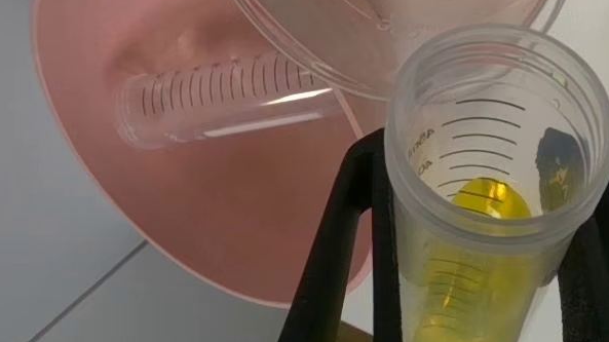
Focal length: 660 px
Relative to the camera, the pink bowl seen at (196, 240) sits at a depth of 0.299 m.
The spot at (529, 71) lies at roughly 0.107 m from the camera.
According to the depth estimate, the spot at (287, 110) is 0.255 m from the camera.
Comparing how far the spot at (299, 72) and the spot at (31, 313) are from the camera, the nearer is the spot at (299, 72).
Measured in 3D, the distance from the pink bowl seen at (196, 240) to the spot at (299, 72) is 0.093 m.
